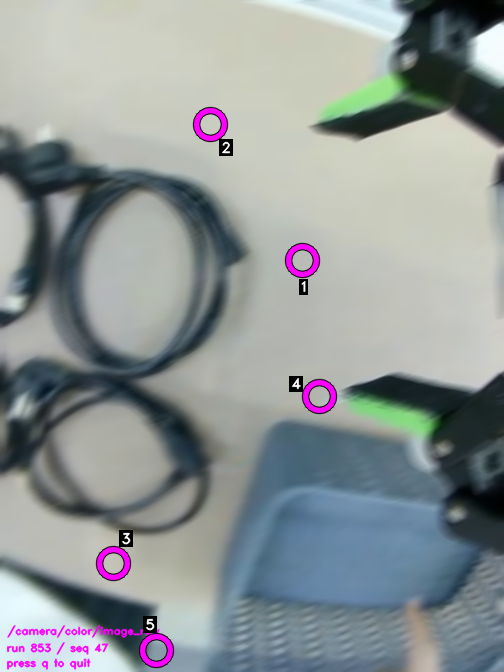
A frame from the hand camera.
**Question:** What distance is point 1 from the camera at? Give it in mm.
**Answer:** 350 mm

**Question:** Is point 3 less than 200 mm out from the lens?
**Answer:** No

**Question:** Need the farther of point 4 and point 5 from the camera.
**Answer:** Point 5

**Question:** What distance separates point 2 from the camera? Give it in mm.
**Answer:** 324 mm

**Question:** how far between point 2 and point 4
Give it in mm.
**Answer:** 242 mm

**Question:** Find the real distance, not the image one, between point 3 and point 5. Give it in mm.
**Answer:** 1677 mm

